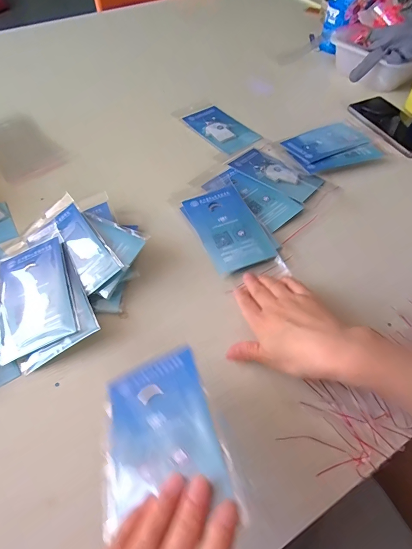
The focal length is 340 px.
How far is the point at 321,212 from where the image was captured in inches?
18.70

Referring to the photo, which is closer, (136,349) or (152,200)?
(136,349)

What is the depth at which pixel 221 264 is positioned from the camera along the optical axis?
418 mm

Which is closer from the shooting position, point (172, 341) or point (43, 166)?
point (172, 341)

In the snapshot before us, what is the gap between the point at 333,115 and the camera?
2.173 feet

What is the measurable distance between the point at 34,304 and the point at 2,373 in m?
0.077

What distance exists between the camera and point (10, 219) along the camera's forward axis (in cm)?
48.3

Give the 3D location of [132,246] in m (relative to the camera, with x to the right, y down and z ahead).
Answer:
(-0.090, -0.034, 0.409)

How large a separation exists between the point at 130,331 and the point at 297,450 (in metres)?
0.207

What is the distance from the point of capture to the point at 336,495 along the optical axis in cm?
28.8

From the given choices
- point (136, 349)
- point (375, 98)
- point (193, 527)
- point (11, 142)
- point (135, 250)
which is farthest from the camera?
point (375, 98)

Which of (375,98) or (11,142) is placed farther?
(375,98)

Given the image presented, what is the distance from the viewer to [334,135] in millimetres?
579

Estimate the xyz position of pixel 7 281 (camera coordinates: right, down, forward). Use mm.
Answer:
(-238, 8, 402)

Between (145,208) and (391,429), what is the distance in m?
0.397

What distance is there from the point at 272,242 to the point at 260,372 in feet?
0.561

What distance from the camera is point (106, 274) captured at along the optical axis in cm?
39.2

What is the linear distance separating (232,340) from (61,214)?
27.7 centimetres

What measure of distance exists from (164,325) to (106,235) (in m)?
0.140

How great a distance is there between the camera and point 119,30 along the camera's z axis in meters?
0.978

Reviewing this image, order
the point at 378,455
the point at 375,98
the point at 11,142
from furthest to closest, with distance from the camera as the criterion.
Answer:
1. the point at 375,98
2. the point at 11,142
3. the point at 378,455

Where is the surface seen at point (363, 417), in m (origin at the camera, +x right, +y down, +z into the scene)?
(0.150, 0.136, 0.320)

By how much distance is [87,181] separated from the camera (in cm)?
52.9
